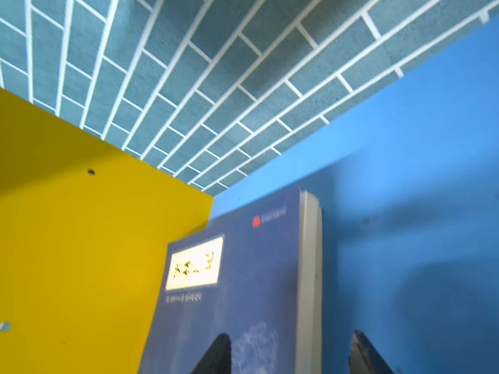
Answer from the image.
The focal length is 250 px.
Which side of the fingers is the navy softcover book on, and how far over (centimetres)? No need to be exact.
4 centimetres to the left
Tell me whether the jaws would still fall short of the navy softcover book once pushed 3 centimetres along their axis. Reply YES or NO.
YES
